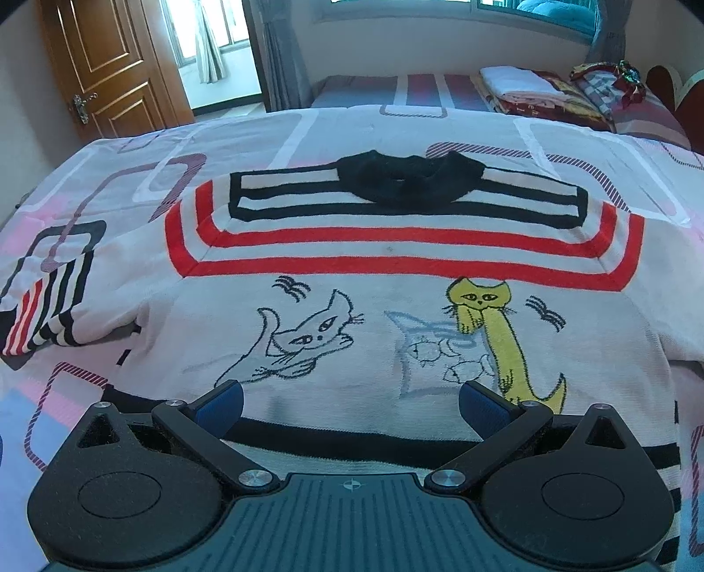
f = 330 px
Quick one: depth of the sweater at column 396, row 281 in inches?
Answer: 9.4
Of the two, the spot at column 224, row 156 and the spot at column 299, row 330, which one is farther back?
Answer: spot at column 224, row 156
Please report the distance between the lens and the bed at column 131, row 145. Report lengths in inches.
Answer: 21.0
I'd like the distance from the camera to the spot at column 309, row 161. Report lengths in inches.
Answer: 14.7
What's the distance between the sweater at column 396, row 281 and the spot at column 299, row 330 in inches?
Answer: 3.1
the camera and the spot at column 230, row 211 less than 7 in apart?
Answer: no
